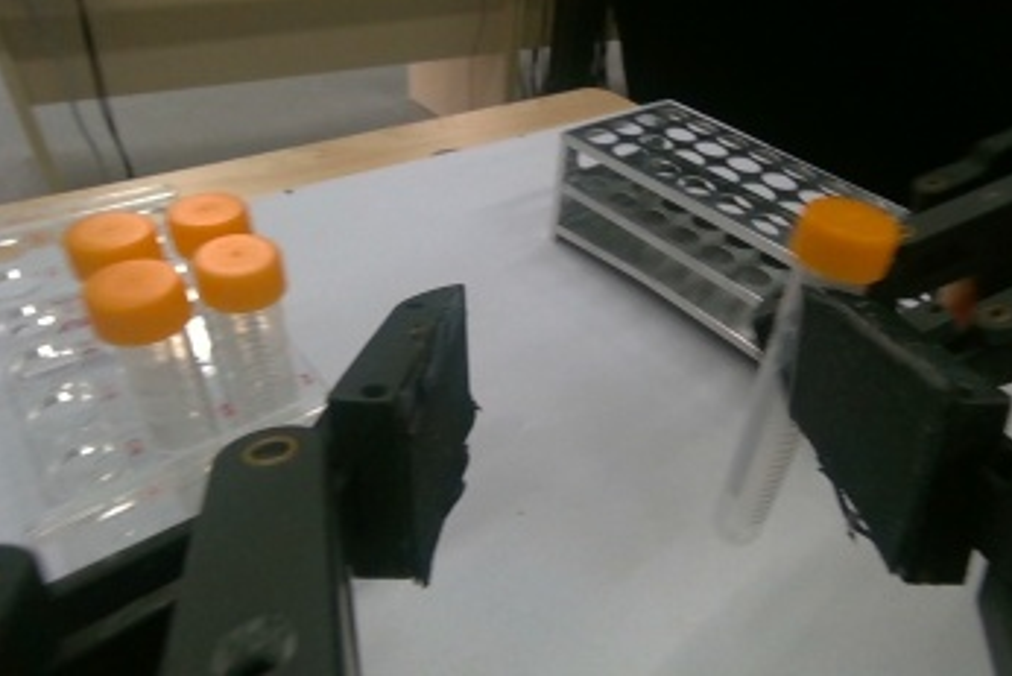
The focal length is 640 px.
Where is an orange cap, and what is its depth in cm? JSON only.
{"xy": [136, 294], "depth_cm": 14.5}
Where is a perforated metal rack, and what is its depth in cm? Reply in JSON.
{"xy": [685, 197], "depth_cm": 32.3}
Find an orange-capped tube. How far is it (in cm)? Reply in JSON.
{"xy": [109, 238], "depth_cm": 15.9}
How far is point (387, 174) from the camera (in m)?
0.451
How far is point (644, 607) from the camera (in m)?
0.229
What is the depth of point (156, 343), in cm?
15.0
